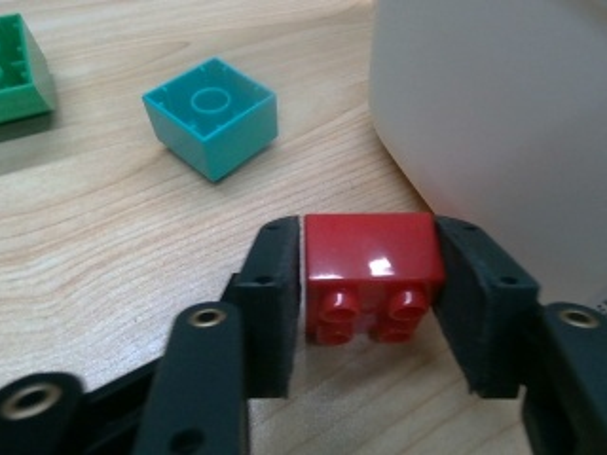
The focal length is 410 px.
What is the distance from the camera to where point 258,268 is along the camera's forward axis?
75 mm

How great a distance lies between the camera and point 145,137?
0.520 feet

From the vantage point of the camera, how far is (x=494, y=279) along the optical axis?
0.066 m

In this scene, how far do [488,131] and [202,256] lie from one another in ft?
0.288

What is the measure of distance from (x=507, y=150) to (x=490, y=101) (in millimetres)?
11

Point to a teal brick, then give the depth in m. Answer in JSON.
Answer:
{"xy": [211, 116], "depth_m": 0.136}

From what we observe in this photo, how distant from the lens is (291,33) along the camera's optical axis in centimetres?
20.1

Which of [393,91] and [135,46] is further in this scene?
[135,46]

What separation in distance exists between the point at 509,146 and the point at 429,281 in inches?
1.31

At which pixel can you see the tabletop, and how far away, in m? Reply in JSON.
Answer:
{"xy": [67, 247], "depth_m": 0.130}

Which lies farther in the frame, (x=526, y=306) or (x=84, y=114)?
(x=84, y=114)

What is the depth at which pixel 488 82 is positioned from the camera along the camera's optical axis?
0.083 metres

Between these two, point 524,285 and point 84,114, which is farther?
point 84,114

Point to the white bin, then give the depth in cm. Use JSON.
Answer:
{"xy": [532, 122], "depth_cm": 7.6}

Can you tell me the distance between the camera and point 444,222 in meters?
0.086

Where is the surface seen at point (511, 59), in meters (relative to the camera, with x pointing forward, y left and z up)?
(0.075, -0.039, 0.032)

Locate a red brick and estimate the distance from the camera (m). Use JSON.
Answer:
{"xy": [370, 256], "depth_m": 0.084}

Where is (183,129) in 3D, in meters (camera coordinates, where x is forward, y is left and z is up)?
(0.132, 0.038, 0.031)

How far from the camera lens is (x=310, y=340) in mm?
112

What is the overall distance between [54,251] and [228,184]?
57 mm

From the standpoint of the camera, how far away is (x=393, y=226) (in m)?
0.089
